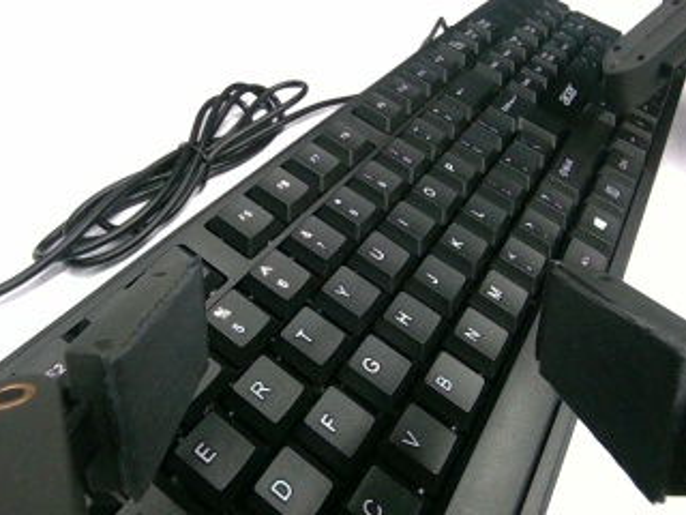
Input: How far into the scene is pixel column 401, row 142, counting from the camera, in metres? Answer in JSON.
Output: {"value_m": 0.185}
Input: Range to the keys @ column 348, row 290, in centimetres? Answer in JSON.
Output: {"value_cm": 13.9}
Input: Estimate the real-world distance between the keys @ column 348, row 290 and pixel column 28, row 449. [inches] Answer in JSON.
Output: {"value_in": 3.8}
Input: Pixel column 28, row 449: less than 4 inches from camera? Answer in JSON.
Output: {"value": true}
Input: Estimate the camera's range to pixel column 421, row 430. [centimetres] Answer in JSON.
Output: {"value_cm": 11.9}
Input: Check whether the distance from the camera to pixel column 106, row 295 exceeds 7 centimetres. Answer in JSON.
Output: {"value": true}
